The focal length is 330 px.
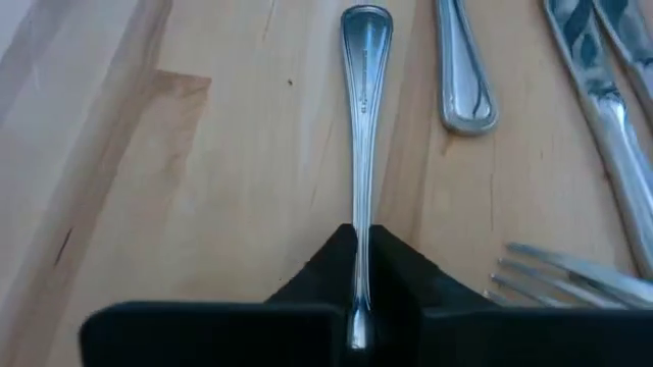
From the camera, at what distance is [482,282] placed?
0.114 meters

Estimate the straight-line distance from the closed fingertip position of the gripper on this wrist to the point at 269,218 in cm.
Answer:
3.5

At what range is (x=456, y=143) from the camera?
0.421 feet

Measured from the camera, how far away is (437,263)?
0.380ft

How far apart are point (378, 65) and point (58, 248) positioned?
0.138 m

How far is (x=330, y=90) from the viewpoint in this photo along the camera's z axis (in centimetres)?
13.5

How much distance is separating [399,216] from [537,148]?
0.062 m

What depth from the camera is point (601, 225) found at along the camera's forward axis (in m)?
0.119

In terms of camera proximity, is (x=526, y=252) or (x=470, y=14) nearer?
(x=526, y=252)

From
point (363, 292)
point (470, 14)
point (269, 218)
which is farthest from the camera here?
point (470, 14)

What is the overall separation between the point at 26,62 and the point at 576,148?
22.9 centimetres

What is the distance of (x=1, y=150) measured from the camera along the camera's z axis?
5.06 inches

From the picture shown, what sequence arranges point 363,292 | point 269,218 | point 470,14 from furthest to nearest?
1. point 470,14
2. point 269,218
3. point 363,292

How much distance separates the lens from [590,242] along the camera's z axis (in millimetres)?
118

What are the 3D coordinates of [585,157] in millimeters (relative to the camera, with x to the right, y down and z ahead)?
(99, -11, 126)

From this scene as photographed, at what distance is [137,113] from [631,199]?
0.192 meters

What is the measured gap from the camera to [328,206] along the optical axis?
121 mm

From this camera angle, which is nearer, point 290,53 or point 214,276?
point 214,276

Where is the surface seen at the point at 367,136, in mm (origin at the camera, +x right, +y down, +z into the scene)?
(14, -19, 124)

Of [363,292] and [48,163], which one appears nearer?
[363,292]

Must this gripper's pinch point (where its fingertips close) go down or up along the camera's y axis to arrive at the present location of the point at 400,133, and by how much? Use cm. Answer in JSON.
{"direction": "up", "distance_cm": 4.0}

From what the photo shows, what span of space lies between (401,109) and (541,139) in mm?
56

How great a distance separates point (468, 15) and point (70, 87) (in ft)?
0.567

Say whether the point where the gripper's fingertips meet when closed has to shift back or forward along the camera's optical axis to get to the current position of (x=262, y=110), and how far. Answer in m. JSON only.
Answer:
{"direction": "forward", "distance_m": 0.023}

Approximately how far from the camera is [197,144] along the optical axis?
12.9 centimetres

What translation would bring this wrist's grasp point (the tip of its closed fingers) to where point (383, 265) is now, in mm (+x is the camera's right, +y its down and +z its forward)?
(2, -1, -32)

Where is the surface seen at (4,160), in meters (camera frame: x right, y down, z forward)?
(-0.127, -0.010, 0.128)
